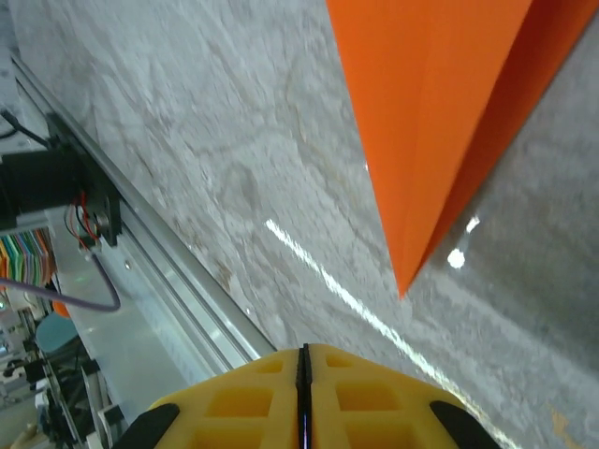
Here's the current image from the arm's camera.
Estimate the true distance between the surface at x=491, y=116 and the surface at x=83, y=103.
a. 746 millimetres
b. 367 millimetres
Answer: b. 367 millimetres
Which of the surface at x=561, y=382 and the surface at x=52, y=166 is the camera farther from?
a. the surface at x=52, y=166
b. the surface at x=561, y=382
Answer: a. the surface at x=52, y=166
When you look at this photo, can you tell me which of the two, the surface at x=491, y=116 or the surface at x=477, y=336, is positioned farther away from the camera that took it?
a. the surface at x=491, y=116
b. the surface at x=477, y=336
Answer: b. the surface at x=477, y=336
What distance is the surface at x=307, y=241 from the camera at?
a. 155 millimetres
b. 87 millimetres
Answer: a. 155 millimetres
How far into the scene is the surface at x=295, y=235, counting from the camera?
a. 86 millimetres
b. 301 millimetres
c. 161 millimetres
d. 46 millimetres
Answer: c. 161 millimetres
